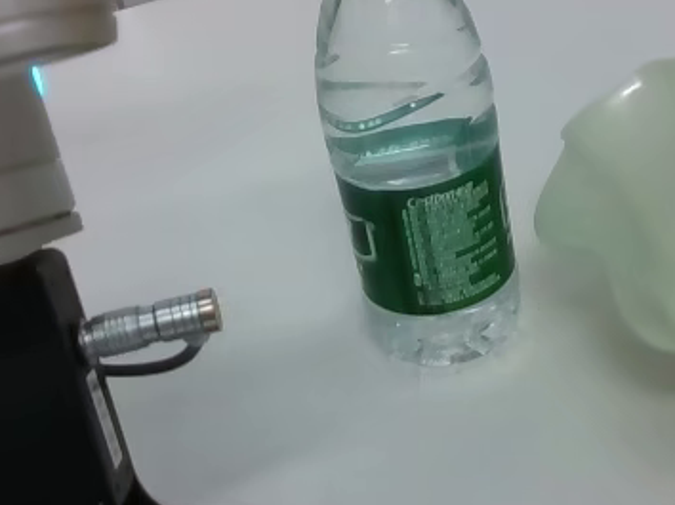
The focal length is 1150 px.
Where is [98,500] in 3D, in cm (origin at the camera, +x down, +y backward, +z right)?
(5.0, -23.5, -4.8)

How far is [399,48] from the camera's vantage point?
1.206 feet

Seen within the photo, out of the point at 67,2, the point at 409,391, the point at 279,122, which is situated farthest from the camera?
the point at 279,122

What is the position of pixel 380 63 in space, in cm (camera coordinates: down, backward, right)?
(-6.0, -36.9, 1.4)

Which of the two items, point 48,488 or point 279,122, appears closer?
point 48,488

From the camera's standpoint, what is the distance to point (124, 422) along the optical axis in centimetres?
44.0

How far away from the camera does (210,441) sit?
0.42 meters

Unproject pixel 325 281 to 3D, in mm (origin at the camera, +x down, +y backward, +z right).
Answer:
(12, -493, -5)

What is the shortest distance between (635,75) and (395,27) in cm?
14.3

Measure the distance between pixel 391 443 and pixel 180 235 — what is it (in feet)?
0.62

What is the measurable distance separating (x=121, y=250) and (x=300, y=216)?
0.08 metres

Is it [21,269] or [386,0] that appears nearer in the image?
[21,269]

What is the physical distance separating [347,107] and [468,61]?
0.137 ft

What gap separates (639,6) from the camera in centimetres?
66.2

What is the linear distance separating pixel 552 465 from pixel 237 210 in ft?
0.77

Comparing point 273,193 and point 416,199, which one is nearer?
point 416,199

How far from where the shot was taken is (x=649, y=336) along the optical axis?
34.6 centimetres

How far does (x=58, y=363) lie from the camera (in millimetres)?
231

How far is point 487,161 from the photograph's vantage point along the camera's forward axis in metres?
0.39

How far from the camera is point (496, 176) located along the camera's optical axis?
0.40 m

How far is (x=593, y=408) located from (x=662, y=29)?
309 millimetres

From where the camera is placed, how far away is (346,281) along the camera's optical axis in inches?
19.30

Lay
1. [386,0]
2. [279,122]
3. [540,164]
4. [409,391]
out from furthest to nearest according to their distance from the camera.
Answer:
[279,122] > [540,164] > [409,391] > [386,0]
